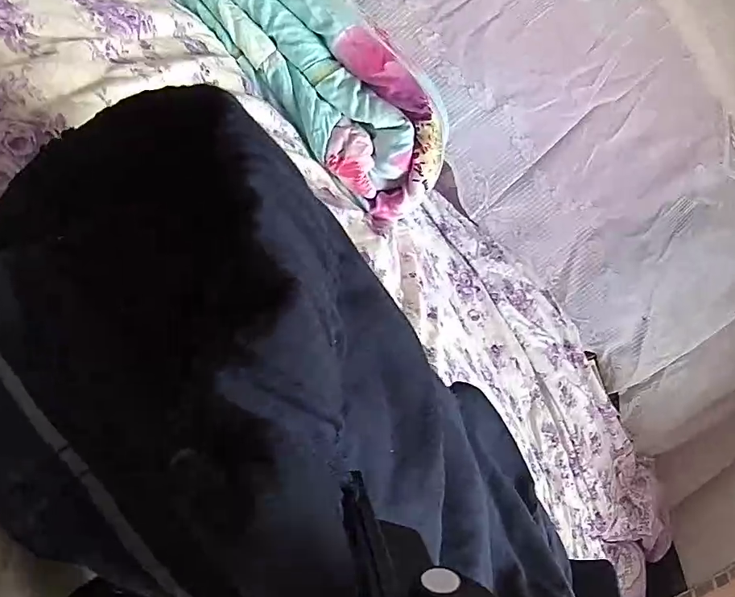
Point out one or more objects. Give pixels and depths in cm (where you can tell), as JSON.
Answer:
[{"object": "pants", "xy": [156, 338]}, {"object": "rolled floral quilt", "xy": [285, 40], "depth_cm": 38.4}]

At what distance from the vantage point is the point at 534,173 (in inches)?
31.91

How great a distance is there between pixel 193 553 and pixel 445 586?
1.62 inches

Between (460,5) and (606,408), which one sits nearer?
(460,5)

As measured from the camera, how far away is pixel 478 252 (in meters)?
0.792

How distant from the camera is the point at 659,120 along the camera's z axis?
0.739m

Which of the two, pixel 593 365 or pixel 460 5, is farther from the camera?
pixel 593 365

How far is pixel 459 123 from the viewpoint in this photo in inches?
31.20

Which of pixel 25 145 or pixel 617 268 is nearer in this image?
pixel 25 145

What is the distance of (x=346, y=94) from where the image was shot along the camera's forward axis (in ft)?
1.306

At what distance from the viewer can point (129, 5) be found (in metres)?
0.252

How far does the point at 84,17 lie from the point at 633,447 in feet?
3.783

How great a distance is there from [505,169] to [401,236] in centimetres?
37.6

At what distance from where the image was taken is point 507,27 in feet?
2.313

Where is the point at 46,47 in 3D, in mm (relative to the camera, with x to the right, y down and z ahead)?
(-132, -118, 164)

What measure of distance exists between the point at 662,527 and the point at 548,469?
1.725 ft

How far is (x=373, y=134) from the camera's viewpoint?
16.45 inches

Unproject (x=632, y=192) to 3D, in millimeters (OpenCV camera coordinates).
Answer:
(479, -200, 786)
